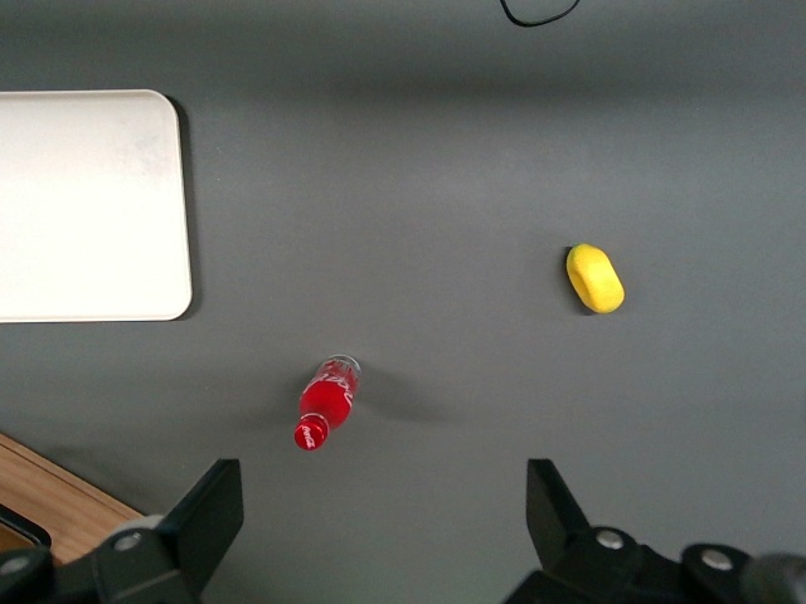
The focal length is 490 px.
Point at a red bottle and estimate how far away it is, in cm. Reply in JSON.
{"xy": [325, 400], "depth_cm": 47.7}
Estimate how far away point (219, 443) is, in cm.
62.6
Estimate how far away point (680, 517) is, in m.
0.645
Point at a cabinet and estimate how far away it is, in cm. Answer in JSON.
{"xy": [57, 510], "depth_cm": 57.2}
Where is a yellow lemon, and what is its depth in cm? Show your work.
Position in the image: (595, 278)
Edge pixels: (576, 245), (610, 312)
Size in the image = √((610 − 576)² + (312 − 245)²) = 75 px
Real size ≈ 8.7 cm
Depth = focal length × real size / size in the image = 490 × 8.7 / 75 = 56.8 cm
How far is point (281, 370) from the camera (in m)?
0.611
